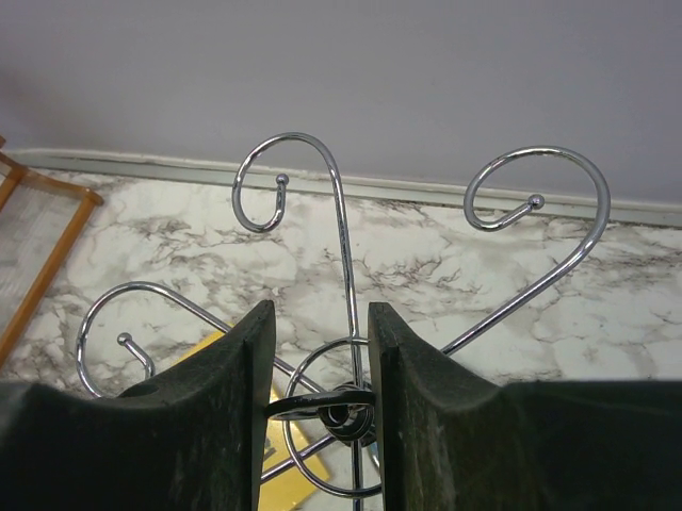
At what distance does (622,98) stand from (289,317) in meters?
0.415

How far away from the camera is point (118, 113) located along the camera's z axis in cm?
57.9

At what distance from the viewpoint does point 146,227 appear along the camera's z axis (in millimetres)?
615

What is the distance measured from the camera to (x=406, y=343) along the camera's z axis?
102mm

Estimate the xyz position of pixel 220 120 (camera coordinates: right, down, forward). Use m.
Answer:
(-0.161, -0.178, 0.545)

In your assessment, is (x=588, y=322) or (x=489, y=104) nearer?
(x=489, y=104)

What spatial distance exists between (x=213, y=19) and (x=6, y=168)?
47.9cm

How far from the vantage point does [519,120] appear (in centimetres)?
43.0

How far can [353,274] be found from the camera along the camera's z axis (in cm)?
52.9

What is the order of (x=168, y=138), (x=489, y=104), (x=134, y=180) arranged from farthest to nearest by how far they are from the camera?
(x=134, y=180) > (x=168, y=138) > (x=489, y=104)

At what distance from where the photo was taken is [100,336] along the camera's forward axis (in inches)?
22.04

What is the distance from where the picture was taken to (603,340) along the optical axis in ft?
1.468

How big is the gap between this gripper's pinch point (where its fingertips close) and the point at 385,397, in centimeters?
5.3

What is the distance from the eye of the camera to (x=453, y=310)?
0.489 meters

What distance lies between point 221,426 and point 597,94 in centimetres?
43.6

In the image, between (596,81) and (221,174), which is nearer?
(596,81)

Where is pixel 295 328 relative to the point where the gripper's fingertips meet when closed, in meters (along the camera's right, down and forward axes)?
(-0.051, 0.069, 0.366)

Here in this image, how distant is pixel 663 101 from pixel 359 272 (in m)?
0.347

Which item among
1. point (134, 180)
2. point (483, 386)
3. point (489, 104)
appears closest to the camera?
point (483, 386)

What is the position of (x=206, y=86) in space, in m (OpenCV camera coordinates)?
(-0.160, -0.200, 0.489)

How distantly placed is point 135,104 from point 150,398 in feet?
1.924

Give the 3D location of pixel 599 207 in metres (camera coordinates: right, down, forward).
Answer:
(0.307, -0.061, 0.498)

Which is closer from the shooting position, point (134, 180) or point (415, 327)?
point (415, 327)

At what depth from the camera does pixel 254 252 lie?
566 mm

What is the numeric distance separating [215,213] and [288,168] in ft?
0.402

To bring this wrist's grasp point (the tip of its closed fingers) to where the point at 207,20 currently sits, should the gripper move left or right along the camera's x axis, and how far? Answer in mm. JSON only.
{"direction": "left", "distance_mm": 123}

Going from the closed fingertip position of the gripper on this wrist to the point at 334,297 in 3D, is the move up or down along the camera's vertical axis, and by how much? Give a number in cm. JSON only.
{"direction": "down", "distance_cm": 3.1}
